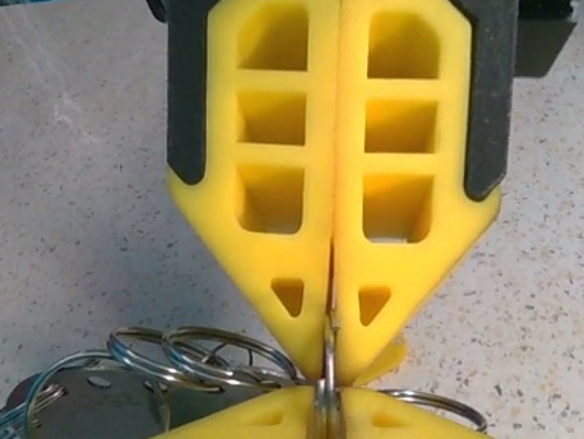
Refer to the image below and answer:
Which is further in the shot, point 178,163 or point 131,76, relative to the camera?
point 131,76

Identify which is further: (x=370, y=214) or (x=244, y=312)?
(x=244, y=312)

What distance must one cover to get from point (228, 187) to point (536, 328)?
0.236 m

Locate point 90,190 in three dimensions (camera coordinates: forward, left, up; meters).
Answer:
(0.429, 0.144, 0.021)

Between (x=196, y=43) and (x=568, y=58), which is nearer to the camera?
(x=196, y=43)

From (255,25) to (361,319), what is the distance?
48mm

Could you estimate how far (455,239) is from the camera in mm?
87

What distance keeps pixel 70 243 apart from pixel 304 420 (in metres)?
0.347

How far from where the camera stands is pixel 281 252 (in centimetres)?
8.9

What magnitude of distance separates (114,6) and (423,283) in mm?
653

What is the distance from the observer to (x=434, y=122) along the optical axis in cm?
8.6

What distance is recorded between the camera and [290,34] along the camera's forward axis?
91 mm

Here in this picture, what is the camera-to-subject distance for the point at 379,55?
3.62 inches

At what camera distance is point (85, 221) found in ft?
1.336

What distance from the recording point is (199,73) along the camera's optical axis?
0.289ft

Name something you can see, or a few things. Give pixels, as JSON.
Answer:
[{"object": "keyring", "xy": [326, 372]}]

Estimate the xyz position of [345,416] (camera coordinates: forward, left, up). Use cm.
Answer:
(8.1, -0.7, -2.7)

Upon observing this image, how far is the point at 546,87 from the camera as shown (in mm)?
401
